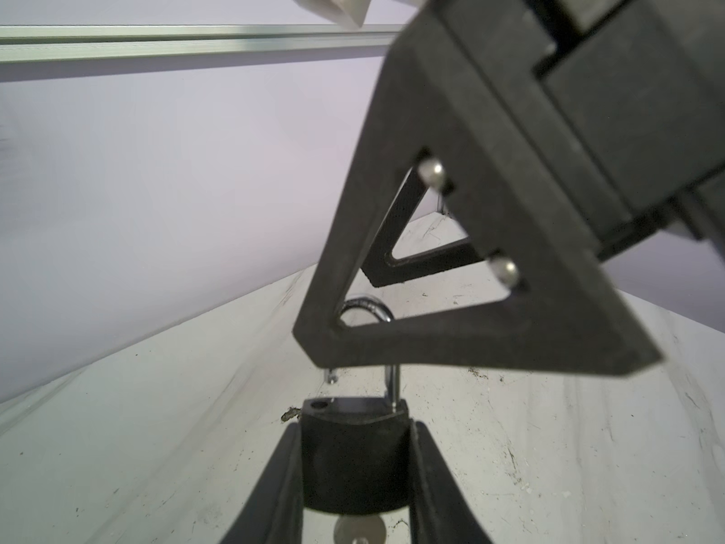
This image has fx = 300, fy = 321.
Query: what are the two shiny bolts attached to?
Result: the dark triangular frame
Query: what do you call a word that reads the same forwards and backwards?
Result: a word like that is called a palindrome.
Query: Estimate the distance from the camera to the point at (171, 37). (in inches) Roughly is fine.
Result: Looking through the camera, the point at (171, 37) is about 15 inches away.
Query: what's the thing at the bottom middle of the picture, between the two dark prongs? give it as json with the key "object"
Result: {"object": "padlock"}
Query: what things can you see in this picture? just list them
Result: an open padlock, gripper fingers, a dark triangular frame with bolts, a marbled surface, a pale wall
